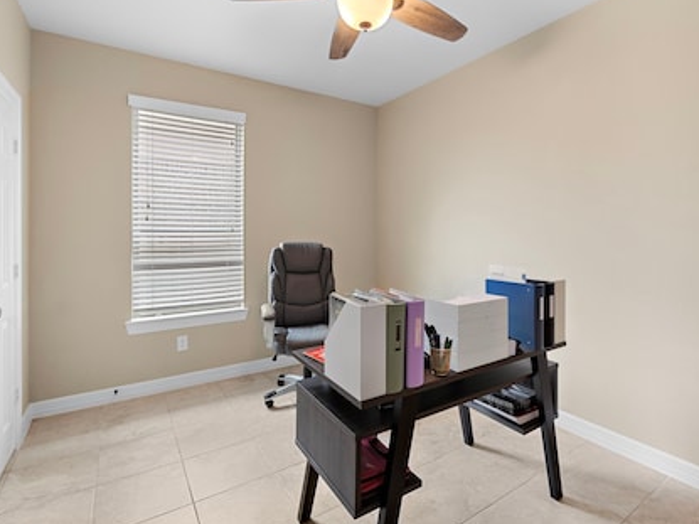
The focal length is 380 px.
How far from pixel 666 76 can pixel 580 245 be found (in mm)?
1000

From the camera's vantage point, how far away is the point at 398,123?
370cm

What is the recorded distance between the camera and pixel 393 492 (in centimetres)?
133

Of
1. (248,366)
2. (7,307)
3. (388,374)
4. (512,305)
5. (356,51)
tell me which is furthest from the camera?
(248,366)

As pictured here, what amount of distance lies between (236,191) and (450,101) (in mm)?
1996

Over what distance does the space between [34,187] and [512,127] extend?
3303 mm

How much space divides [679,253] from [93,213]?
3.67 m

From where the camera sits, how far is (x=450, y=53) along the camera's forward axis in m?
2.71

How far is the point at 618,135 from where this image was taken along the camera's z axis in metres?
2.04

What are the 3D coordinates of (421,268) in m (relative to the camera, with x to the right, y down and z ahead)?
(0.70, 0.04, 3.54)

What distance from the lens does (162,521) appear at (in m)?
1.81

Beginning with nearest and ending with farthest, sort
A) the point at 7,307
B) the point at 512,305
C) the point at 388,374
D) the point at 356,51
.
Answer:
1. the point at 388,374
2. the point at 512,305
3. the point at 7,307
4. the point at 356,51

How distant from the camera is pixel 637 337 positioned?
2080mm

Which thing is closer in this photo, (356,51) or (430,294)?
(356,51)

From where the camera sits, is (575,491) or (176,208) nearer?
(575,491)

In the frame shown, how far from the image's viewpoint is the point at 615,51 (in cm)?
200

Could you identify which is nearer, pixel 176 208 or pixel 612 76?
pixel 612 76

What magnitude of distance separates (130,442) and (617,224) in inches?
124

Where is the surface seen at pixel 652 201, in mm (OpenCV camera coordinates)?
(1645, -338, 1939)

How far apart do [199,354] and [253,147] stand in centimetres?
180

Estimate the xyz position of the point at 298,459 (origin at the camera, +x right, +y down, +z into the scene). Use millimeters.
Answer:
(-266, 1073, 2236)

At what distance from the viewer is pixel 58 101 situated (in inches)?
103

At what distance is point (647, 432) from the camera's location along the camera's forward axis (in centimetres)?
207
